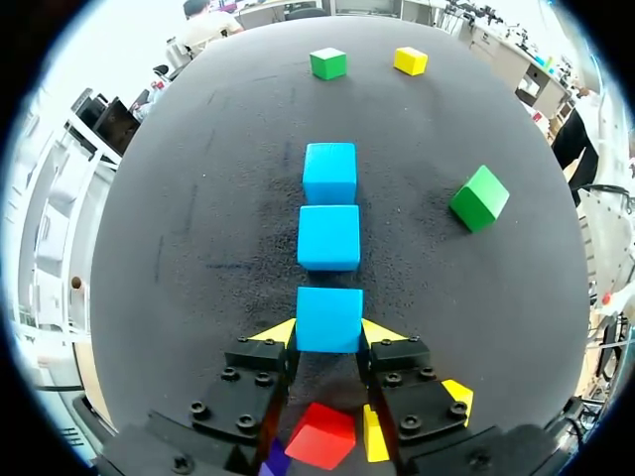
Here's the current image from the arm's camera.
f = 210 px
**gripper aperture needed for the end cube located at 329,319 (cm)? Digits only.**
3.0

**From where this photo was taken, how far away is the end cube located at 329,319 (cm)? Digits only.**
8.8

